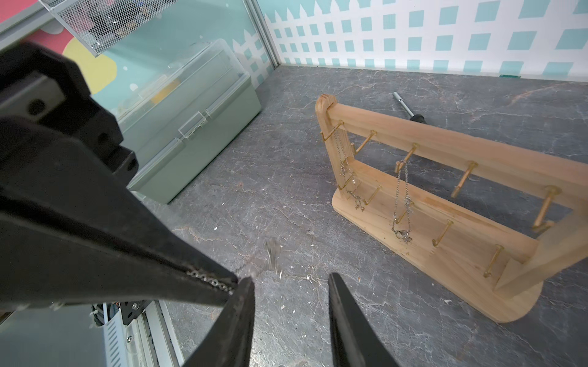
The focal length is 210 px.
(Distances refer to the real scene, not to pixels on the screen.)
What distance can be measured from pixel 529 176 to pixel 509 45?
1.440ft

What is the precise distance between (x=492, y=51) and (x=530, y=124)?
18.2 centimetres

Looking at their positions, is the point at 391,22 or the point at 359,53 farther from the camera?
the point at 359,53

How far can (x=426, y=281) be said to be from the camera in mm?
265

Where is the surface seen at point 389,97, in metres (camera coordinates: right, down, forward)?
(0.236, -0.177, 0.483)

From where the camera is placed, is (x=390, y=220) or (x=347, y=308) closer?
(x=347, y=308)

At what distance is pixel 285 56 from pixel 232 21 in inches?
8.80

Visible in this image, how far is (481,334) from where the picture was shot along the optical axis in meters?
0.22

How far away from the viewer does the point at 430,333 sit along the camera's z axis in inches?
9.32

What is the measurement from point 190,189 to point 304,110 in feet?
1.26

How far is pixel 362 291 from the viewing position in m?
0.28

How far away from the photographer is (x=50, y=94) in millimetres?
75

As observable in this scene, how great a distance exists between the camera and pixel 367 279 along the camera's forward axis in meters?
0.29

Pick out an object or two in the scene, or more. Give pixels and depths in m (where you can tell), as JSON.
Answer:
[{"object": "jewelry display stand", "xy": [413, 135], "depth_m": 0.183}, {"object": "necklace", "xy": [210, 281]}]

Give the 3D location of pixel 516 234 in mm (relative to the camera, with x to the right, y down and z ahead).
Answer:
(207, 49, 186)

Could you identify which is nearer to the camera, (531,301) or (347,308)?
(347,308)

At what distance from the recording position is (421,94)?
450 mm

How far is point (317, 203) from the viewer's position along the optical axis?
39.4 centimetres
